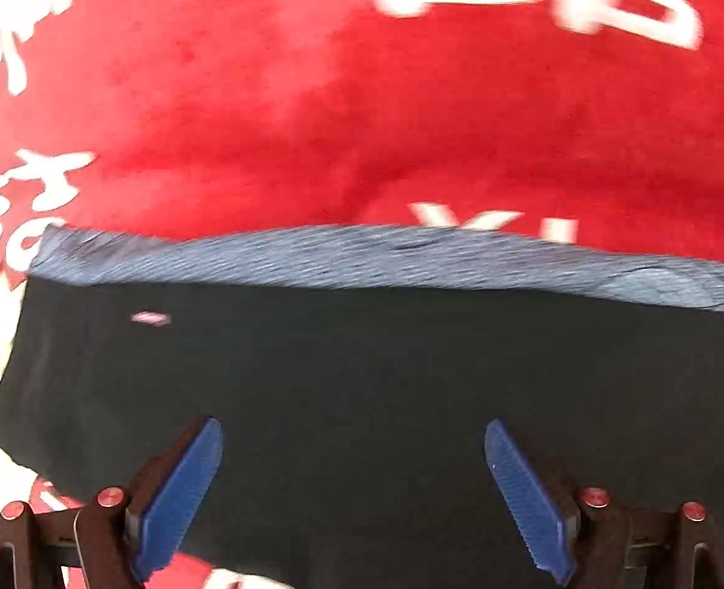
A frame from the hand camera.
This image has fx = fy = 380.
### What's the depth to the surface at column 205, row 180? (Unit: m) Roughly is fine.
0.27 m

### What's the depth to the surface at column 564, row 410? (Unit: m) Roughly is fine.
0.15 m

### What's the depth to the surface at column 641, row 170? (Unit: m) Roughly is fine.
0.17 m

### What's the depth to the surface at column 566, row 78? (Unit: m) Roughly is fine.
0.14 m

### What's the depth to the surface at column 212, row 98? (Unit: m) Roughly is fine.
0.20 m

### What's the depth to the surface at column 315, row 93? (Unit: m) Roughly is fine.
0.19 m

